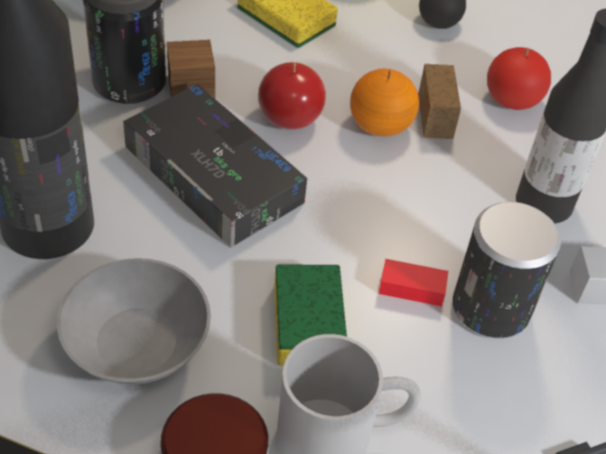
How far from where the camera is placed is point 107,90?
41.64 inches

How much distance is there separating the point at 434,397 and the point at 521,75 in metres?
0.39

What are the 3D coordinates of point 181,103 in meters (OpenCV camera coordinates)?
(-0.126, -0.128, 1.025)

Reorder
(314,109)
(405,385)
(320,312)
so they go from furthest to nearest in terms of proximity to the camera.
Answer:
(314,109) → (320,312) → (405,385)

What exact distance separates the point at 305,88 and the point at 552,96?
0.25 m

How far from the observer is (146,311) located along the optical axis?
0.89 m

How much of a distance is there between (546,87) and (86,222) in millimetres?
513

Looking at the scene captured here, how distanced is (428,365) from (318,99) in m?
0.31

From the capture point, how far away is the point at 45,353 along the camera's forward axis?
0.86 meters

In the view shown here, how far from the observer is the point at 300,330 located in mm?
854

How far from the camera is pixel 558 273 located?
960 millimetres

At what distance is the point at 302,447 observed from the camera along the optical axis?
30.22 inches

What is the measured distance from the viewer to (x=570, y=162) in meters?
0.94

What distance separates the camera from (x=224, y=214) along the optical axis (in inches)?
36.55

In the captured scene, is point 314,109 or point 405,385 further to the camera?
point 314,109

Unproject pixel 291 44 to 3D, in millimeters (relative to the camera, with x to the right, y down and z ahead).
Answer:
(-14, -213, 1162)

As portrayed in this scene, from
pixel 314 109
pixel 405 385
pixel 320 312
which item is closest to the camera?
pixel 405 385

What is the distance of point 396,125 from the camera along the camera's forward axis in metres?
1.03

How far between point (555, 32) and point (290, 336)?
1.921 feet

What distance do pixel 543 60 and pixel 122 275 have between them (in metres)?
0.52

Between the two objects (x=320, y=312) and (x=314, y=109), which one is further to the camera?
(x=314, y=109)

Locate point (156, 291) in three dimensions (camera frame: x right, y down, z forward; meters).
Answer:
(-0.131, 0.058, 0.892)
